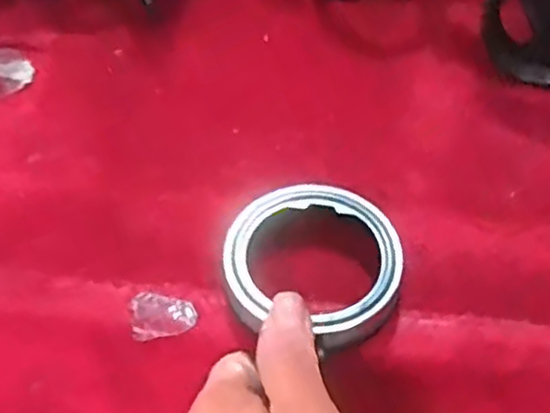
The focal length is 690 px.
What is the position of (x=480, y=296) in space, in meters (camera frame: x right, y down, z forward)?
(0.089, 0.038, 0.289)

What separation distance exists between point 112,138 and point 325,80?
0.111 m

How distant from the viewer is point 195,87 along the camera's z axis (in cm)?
36.4

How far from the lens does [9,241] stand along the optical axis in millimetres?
303

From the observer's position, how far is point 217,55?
1.234 ft

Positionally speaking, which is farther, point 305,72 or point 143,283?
point 305,72

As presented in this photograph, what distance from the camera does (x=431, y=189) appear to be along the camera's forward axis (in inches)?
12.60

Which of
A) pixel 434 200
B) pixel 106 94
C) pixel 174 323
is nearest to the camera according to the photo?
pixel 174 323

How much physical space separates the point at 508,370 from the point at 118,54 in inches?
9.84

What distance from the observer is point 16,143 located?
1.121 feet

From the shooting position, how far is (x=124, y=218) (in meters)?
0.314

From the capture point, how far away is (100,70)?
1.219 ft

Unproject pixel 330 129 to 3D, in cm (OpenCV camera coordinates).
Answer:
(2.8, -3.7, 34.6)

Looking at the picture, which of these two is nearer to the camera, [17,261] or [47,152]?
[17,261]

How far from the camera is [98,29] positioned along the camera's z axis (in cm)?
38.7

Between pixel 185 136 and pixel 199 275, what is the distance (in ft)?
0.264

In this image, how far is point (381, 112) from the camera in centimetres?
35.3

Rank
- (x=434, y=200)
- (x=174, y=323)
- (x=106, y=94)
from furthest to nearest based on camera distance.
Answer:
(x=106, y=94)
(x=434, y=200)
(x=174, y=323)

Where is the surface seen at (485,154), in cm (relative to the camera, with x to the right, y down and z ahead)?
(10.0, -2.4, 32.9)

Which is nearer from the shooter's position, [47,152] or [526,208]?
[526,208]

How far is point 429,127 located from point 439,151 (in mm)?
17

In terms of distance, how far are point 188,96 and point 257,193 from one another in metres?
0.070
